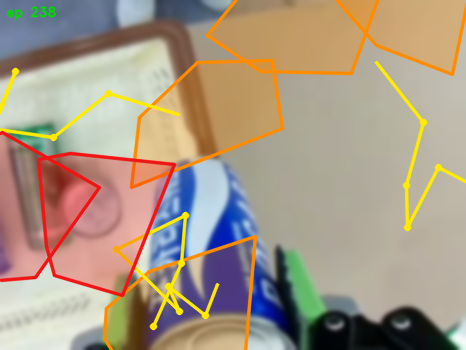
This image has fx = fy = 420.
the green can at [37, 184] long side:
0.13 m
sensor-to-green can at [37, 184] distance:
0.41 m
